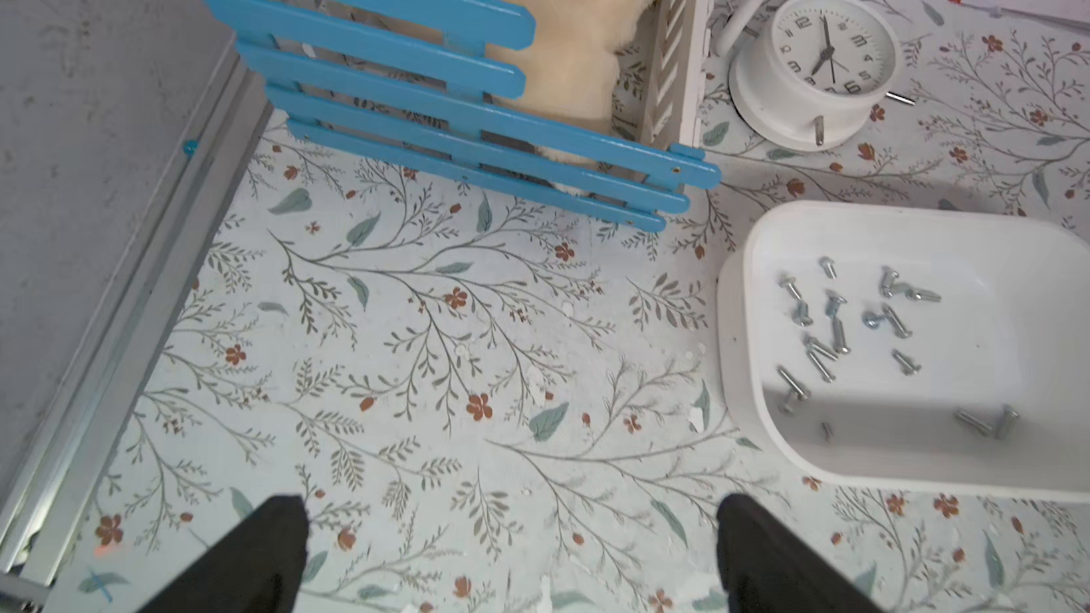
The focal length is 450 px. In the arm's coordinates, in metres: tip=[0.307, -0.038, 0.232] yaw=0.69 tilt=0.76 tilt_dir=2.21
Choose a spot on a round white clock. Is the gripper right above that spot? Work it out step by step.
Round white clock: at (816, 70)
Going straight down, the gripper lands at: (507, 443)
Error right in the image ≈ 0.240 m
Error up in the image ≈ 0.256 m
Image right, in the arm's axes = (cos(yaw), sin(yaw)) = (cos(0.69), sin(0.69)) = (0.771, 0.637)
Image up, in the arm's axes = (-sin(yaw), cos(yaw)) = (-0.637, 0.771)
Move = error right × image right + error up × image up = 0.240 × (0.771, 0.637) + 0.256 × (-0.637, 0.771) = (0.022, 0.350) m
Target = tip + move = (0.307, -0.038) + (0.022, 0.350) = (0.329, 0.312) m
Length of the move = √(0.022² + 0.350²) = 0.351 m
Lined up (within 0.02 m)? 0.351 ≥ 0.02, so no
